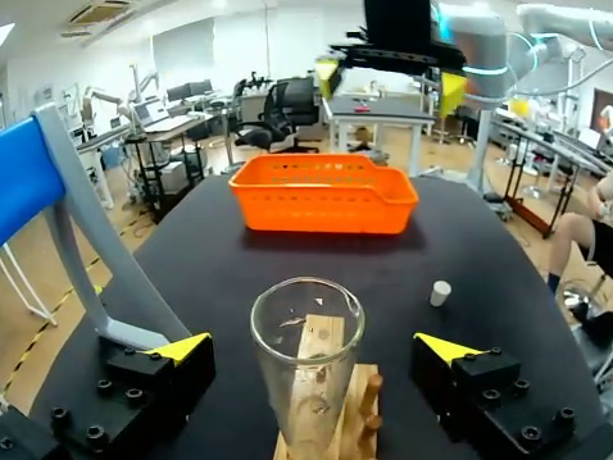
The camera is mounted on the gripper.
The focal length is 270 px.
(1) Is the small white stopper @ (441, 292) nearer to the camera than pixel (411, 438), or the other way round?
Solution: Pixel (411, 438) is nearer the lens.
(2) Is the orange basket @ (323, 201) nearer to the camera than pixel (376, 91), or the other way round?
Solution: The orange basket @ (323, 201) is nearer the lens.
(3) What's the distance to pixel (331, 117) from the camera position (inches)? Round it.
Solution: It's 61 in away.
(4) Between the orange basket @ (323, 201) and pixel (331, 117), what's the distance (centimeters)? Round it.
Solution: Approximately 133 cm.
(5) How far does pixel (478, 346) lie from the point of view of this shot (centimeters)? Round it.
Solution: I'd estimate 24 cm.
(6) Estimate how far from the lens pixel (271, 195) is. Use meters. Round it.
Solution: Its depth is about 0.41 m.
